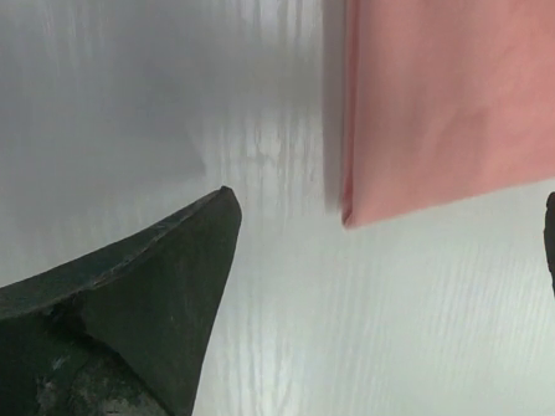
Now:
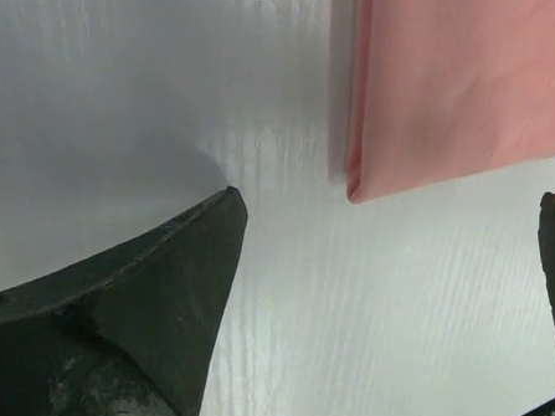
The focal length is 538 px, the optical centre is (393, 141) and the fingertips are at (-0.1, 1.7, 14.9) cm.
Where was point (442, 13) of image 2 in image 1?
[421, 57]
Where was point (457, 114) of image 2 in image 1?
[441, 147]
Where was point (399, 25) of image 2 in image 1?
[382, 68]
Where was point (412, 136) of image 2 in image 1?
[400, 168]
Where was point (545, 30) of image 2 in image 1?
[518, 69]
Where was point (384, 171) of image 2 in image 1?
[374, 200]
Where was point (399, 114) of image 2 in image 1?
[386, 148]
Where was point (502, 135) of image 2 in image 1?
[484, 164]
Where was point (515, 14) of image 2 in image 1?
[489, 56]
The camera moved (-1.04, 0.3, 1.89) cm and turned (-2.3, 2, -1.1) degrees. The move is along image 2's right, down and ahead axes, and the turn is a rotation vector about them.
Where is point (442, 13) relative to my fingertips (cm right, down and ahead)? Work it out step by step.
Same point in image 1: (421, 57)
Lens distortion: small
With the camera's turn undone = (421, 57) rotated by (2.3, -2, 1.1) degrees = (404, 35)
Parallax in x = 404 - 442 = -38 px
Pixels from centre = 404 - 393 = 11 px
Depth = (focal length * move right - pixels from centre * move ahead) / parallax = (538 * (-1.04) - 11 * 1.89) / (-38) = (-559.52 - 20.79) / (-38) = -580.31 / (-38) = 15.3 cm
Right of the camera = (x - centre x) * depth / focal length = (442 - 393) * 15.3 / 538 = 1.4 cm
Down from the camera = (y - centre y) * depth / focal length = (13 - 141) * 15.3 / 538 = -3.6 cm
From the fingertips = (right, down, depth) - fingertips = (1.4, -3.6, 15.3) - (-0.1, 1.7, 14.9) = (1.5, -5.3, 0.4) cm
Between the fingers? no
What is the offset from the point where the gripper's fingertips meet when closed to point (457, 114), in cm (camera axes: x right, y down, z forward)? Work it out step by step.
Same point in image 1: (441, 147)
Lens distortion: small
With the camera's turn undone = (441, 147) rotated by (2.3, -2, 1.1) degrees = (422, 126)
Parallax in x = 422 - 457 = -35 px
Pixels from centre = 422 - 393 = 29 px
Depth = (focal length * move right - pixels from centre * move ahead) / parallax = (538 * (-1.04) - 29 * 1.89) / (-35) = (-559.52 - 54.81) / (-35) = -614.33 / (-35) = 17.6 cm
Right of the camera = (x - centre x) * depth / focal length = (457 - 393) * 17.6 / 538 = 2.1 cm
Down from the camera = (y - centre y) * depth / focal length = (114 - 141) * 17.6 / 538 = -0.9 cm
From the fingertips = (right, down, depth) - fingertips = (2.1, -0.9, 17.6) - (-0.1, 1.7, 14.9) = (2.2, -2.6, 2.7) cm
Between the fingers? no
